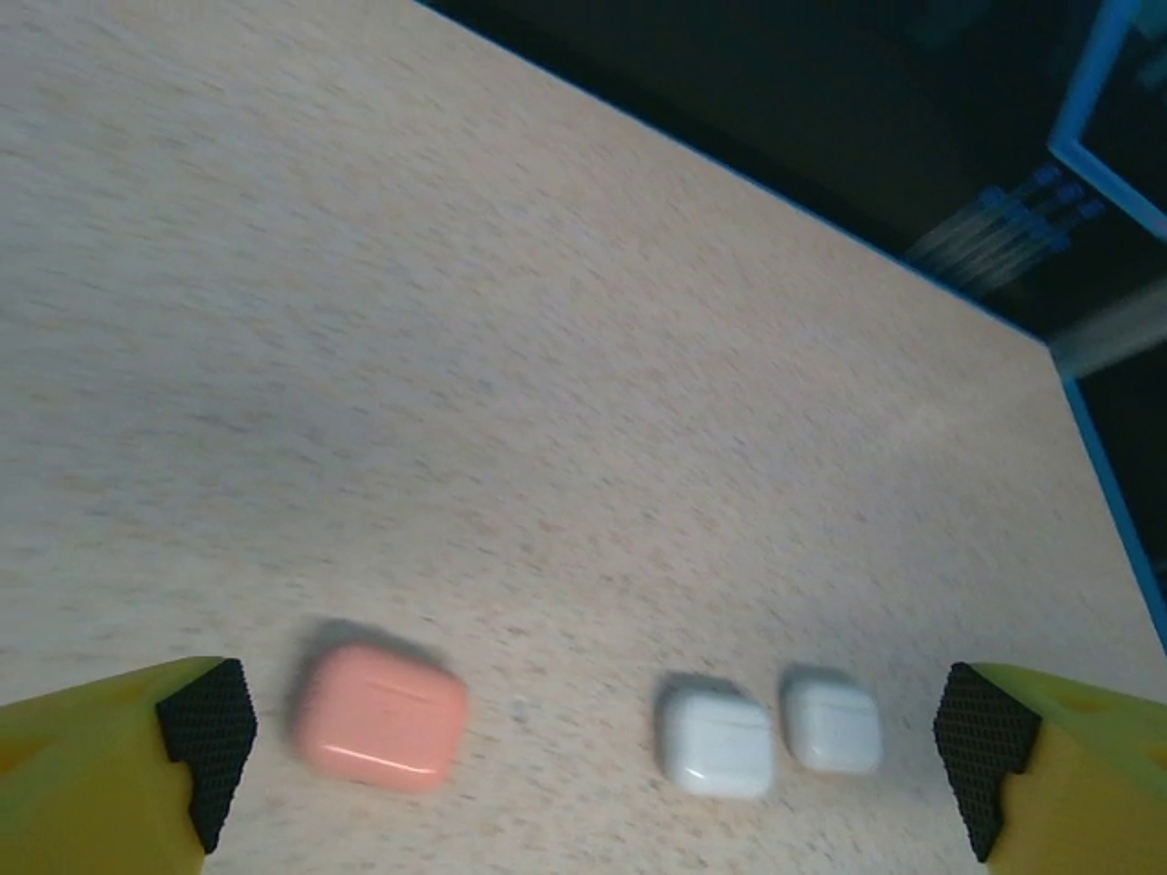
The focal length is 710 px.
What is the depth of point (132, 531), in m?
0.25
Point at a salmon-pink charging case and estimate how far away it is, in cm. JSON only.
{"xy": [383, 715], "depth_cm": 24.6}
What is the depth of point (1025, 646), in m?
0.52
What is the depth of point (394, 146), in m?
0.39
